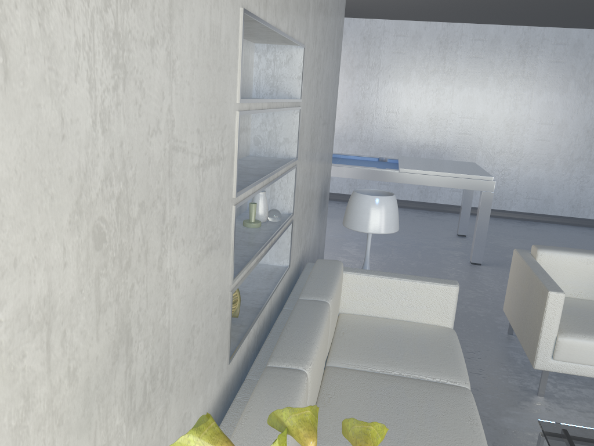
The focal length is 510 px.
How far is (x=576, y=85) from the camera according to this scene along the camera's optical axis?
6578mm

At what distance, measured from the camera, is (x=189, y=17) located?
97 cm

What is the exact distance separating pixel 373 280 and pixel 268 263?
599mm

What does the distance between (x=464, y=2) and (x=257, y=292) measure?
14.8 feet

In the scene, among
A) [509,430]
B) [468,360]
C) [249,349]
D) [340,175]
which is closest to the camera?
[249,349]

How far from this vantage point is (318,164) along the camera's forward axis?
119 inches

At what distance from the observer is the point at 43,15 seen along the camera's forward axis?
576 mm

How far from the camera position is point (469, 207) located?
587 centimetres

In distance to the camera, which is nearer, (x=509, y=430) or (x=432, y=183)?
(x=509, y=430)

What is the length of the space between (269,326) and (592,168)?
6.26 m

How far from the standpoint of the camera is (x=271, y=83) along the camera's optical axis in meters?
2.22

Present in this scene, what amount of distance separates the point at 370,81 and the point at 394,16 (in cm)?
88

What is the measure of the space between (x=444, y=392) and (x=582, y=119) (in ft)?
19.4

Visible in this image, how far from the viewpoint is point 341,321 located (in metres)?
2.61

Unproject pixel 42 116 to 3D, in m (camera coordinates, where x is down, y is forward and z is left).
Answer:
(-0.12, 0.59, 0.29)

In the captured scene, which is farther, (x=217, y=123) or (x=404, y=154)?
(x=404, y=154)

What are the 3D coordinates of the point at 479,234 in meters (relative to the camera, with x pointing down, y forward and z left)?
(0.11, 4.87, -1.73)

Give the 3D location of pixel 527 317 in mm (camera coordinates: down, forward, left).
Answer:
(537, 2911, -1302)

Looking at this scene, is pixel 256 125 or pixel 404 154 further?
pixel 404 154

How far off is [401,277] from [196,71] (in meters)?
1.88

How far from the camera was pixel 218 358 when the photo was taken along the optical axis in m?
1.41

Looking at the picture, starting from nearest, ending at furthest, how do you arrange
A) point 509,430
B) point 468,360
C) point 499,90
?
1. point 509,430
2. point 468,360
3. point 499,90

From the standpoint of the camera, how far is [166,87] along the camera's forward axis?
91cm
